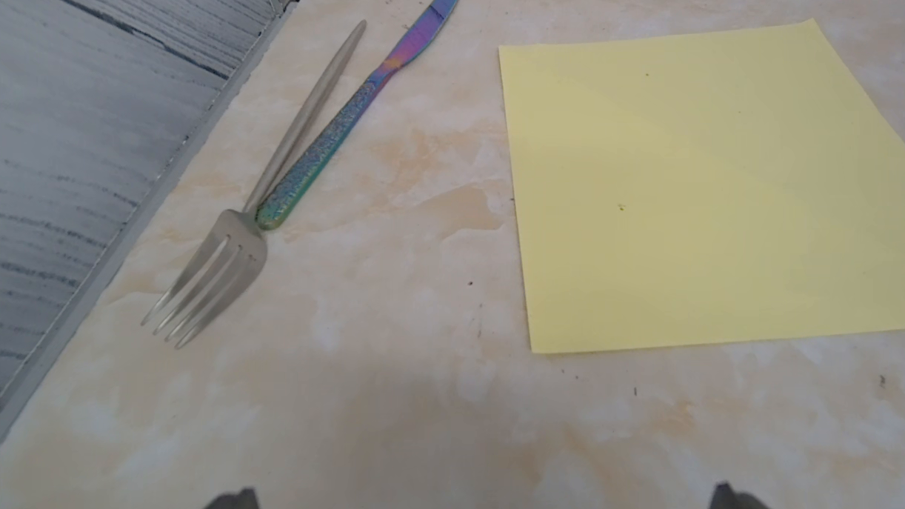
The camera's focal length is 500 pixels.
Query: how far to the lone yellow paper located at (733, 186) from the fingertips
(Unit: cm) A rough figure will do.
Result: about 19 cm
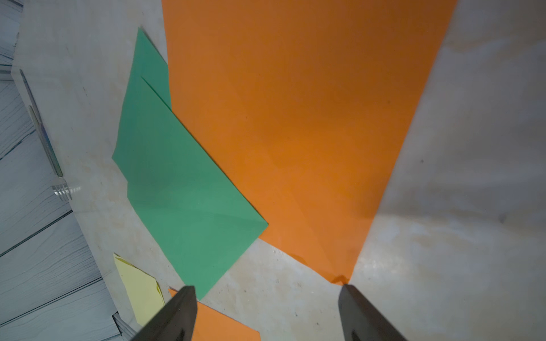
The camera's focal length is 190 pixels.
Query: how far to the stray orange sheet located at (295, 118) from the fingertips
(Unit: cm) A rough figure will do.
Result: about 9 cm
